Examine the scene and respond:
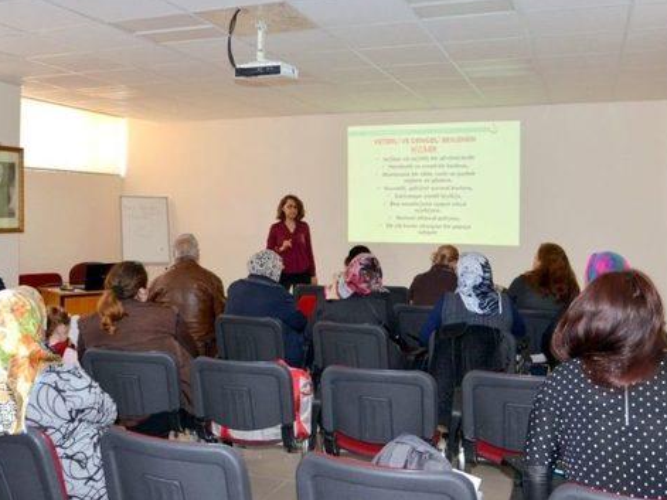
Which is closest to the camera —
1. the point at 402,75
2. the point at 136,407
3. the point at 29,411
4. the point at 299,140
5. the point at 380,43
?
the point at 29,411

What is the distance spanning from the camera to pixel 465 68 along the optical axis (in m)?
6.05

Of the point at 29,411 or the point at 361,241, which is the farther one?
the point at 361,241

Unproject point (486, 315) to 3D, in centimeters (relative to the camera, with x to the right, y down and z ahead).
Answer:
(78, 33, 346)

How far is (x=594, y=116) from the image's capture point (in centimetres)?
760

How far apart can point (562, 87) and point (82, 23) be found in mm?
4483

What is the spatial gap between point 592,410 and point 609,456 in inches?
4.4

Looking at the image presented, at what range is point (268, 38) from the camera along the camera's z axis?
16.9 feet

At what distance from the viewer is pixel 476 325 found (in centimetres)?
341

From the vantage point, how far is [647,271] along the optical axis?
746 cm

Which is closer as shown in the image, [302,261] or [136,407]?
[136,407]

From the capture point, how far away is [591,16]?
4.45 m

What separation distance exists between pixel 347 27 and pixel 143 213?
5635 millimetres

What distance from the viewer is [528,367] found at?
13.4 ft

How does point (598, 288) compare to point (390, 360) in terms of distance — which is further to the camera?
point (390, 360)

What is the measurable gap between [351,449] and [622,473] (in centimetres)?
159

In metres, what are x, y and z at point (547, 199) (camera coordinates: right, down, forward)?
(2.46, -0.59, 7.84)

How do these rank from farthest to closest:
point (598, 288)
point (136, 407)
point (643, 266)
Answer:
point (643, 266)
point (136, 407)
point (598, 288)

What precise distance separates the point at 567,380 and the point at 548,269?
3092 millimetres

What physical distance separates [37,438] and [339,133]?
706 cm

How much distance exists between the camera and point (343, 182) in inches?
344

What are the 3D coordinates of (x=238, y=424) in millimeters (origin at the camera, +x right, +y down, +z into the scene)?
(-424, 780, 3070)

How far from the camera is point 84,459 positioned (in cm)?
226
